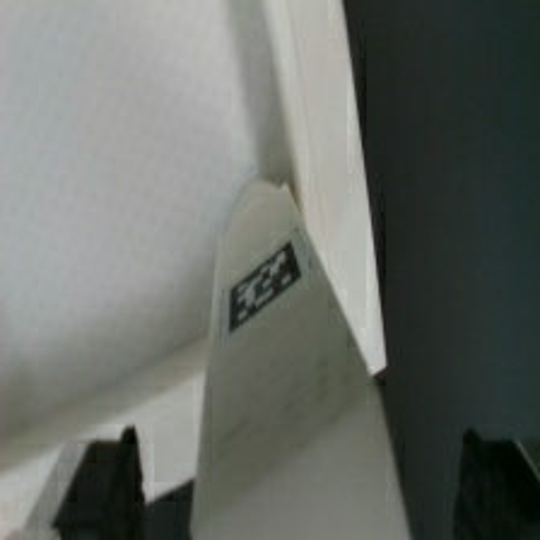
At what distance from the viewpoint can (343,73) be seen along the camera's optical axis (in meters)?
0.156

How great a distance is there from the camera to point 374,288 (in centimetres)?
17.4

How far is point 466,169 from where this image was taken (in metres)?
0.200

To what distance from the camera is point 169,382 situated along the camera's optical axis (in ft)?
0.563

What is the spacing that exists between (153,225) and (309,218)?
0.242ft

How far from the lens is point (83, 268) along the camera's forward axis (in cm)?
17.8

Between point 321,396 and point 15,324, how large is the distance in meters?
0.171

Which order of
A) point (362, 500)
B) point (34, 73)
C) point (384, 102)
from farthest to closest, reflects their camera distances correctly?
point (384, 102) → point (34, 73) → point (362, 500)

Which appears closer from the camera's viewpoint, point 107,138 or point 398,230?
point 107,138

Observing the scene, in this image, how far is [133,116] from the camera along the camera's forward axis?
0.170 metres

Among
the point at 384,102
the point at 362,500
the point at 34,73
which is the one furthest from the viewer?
the point at 384,102

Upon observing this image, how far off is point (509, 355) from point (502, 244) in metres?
0.039

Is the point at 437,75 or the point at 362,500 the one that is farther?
the point at 437,75

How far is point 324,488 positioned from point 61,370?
0.166 metres

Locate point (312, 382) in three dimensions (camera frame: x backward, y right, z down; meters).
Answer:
(-0.069, 0.007, 0.012)

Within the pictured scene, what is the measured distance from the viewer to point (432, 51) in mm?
188

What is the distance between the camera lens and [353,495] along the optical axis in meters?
0.061

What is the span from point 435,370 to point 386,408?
3.0 cm

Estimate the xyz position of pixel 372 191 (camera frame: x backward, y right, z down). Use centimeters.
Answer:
(-19.5, 5.1, -2.1)

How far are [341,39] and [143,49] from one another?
8.5 centimetres

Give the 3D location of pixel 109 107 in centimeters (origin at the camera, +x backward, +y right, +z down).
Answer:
(-16.8, -7.2, -3.9)

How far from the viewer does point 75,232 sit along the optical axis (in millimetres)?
175

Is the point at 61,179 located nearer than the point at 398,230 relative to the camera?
Yes
